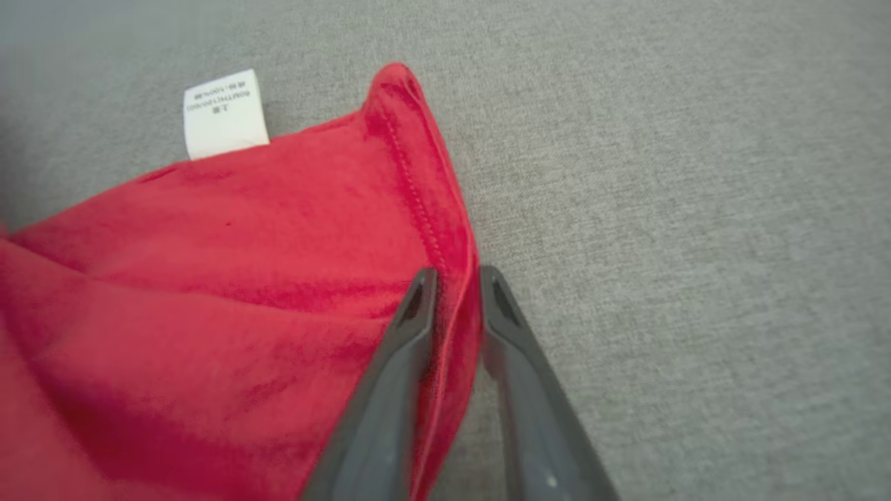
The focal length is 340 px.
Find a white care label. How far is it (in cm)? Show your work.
Location: (225, 112)
Endpoints: (184, 122), (262, 105)
Apparent size = √((262 − 184)² + (122 − 105)²) = 80 px
Actual size ≈ 2.8 cm
Depth = focal length × actual size ÷ apparent size = 340 × 2.8 ÷ 80 = 11.9 cm
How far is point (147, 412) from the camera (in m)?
0.083
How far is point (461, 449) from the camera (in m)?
0.081
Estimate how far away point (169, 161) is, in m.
0.128
